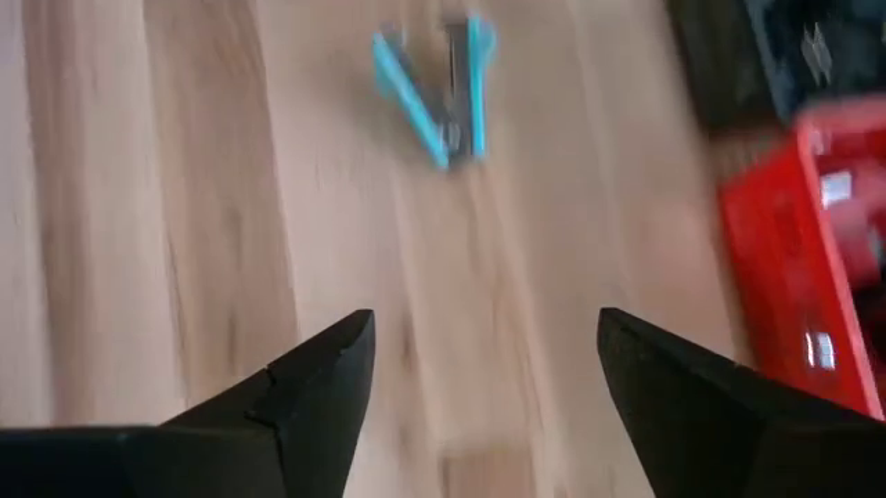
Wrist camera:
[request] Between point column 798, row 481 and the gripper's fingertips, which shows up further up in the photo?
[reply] the gripper's fingertips
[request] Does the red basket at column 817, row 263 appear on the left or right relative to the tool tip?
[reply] right
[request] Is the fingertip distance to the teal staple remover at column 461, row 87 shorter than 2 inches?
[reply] no
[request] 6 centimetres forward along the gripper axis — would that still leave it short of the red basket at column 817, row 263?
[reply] no
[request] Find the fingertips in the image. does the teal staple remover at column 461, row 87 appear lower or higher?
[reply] higher
